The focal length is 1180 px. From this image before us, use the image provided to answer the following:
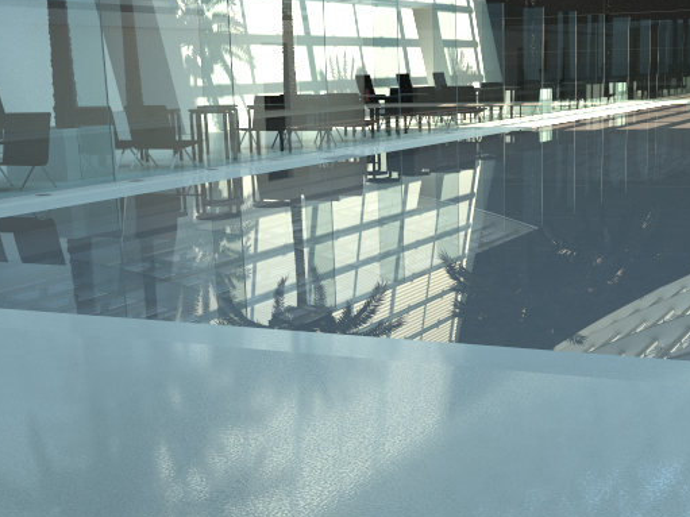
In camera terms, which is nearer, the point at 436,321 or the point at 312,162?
the point at 436,321

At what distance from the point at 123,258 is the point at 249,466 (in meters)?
5.25

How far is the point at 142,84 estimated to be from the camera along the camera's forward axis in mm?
15488

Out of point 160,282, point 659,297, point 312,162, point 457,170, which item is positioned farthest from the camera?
point 312,162

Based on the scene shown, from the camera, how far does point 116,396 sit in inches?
191

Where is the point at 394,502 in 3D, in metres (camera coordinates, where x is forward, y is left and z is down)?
(3.49, -0.15, 0.74)

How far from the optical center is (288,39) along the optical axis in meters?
18.7

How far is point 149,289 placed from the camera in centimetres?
756

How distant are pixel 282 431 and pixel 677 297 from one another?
3258 millimetres

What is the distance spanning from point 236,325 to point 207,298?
858 millimetres

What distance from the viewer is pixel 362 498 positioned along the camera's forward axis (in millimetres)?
3538

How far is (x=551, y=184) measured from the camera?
13.5 metres

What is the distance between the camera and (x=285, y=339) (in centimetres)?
593

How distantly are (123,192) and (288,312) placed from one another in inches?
304

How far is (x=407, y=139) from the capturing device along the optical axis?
22222 mm

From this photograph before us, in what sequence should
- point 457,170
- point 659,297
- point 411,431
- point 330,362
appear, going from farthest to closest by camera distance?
point 457,170, point 659,297, point 330,362, point 411,431

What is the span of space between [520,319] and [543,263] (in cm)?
183

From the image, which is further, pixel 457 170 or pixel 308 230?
pixel 457 170

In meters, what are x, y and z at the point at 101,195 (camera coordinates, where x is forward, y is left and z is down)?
(13.72, 2.76, -0.70)

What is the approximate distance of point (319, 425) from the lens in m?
4.31

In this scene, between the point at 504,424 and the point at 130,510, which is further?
the point at 504,424

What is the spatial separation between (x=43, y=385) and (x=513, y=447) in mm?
2163

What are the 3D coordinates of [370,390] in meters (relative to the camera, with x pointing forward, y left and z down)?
(4.77, -0.10, 0.54)
